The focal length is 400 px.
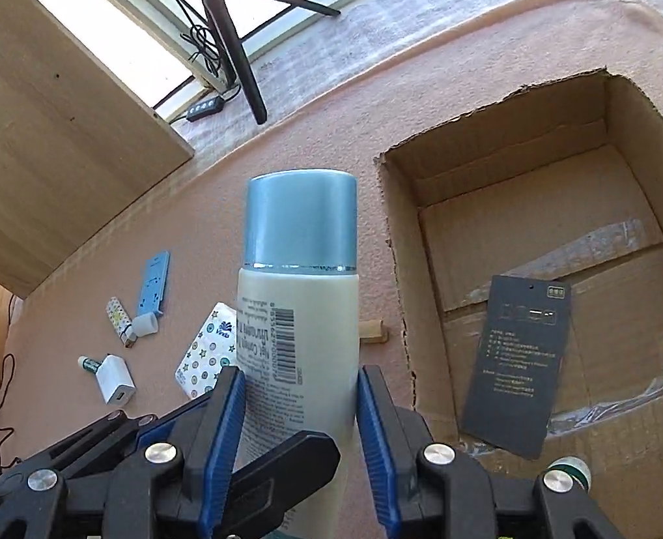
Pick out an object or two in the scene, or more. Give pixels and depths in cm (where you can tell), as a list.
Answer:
- dark card (518, 362): 20.3 cm
- open cardboard box (589, 186): 21.6 cm
- white charger (117, 378): 35.5 cm
- lighter (120, 320): 40.9 cm
- ring light tripod (231, 30)
- blue stand (153, 284): 40.5 cm

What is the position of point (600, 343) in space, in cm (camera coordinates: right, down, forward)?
(15.0, 4.0, 18.4)

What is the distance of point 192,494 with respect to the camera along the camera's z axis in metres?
0.067

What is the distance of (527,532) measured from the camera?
64 millimetres

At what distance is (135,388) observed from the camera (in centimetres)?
36.4

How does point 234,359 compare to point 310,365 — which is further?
point 234,359

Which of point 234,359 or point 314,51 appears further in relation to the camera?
point 314,51

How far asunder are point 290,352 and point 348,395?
0.85 inches

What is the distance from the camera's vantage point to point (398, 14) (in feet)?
1.300

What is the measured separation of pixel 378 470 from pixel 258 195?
82mm

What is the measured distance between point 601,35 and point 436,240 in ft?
0.829

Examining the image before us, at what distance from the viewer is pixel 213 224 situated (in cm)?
39.9

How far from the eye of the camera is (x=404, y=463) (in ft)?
0.251

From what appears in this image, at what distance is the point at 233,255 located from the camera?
36.5 centimetres

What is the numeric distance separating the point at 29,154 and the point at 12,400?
46.0 cm

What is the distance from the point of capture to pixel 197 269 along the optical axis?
1.262 feet

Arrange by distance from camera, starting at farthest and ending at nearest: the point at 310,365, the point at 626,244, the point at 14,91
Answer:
the point at 14,91
the point at 626,244
the point at 310,365

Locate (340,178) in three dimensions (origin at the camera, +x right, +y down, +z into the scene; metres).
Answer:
(0.003, -0.026, 0.114)
